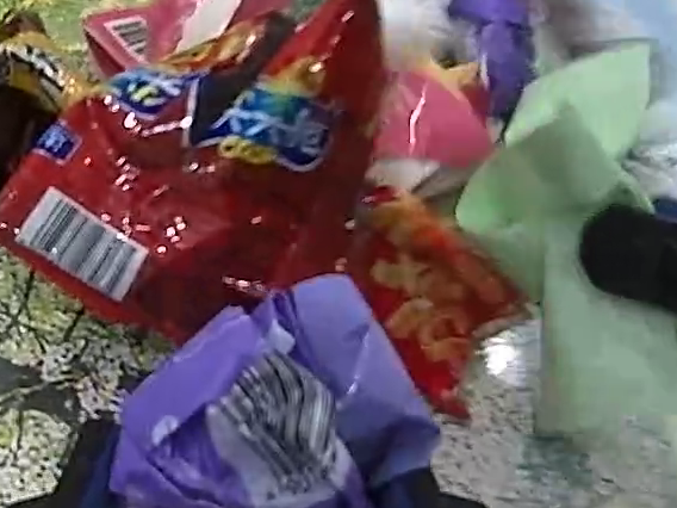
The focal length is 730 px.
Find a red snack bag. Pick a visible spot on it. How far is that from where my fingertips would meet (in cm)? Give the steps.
Where the fingertips would meet: pixel (247, 435), depth ≈ 13.1 cm
Red snack bag: pixel (209, 177), depth ≈ 13.5 cm
Forward = object depth - fingertip depth = 13.5 - 13.1 = 0.4 cm
Right of the fingertips ≈ -0.7 cm
Down from the fingertips ≈ -4.7 cm
Total distance = √(forward² + right² + down²) = √(0.4² + (-0.7)² + (-4.7)²) = 4.8 cm
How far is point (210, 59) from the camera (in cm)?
14.3
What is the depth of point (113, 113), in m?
0.140
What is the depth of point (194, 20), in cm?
20.5
